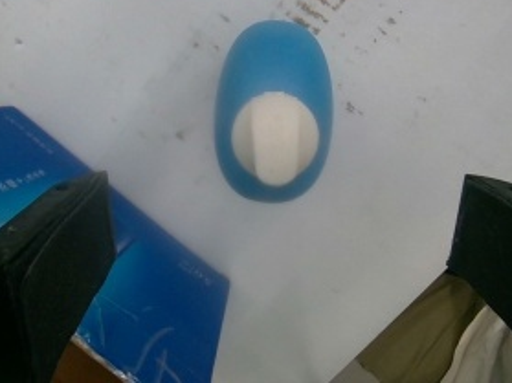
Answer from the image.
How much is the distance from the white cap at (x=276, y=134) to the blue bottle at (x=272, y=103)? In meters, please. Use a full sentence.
The white cap at (x=276, y=134) and the blue bottle at (x=272, y=103) are 0.013 meters apart.
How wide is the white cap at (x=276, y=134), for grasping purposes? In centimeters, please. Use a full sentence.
The breadth of the white cap at (x=276, y=134) is about 3.2 centimeters.
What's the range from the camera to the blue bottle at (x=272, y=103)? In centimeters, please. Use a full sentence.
In this image, the depth of the blue bottle at (x=272, y=103) is roughly 14.7 centimeters.
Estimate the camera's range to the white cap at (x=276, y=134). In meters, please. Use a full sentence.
From the viewpoint of this photo, the white cap at (x=276, y=134) is 0.143 meters away.
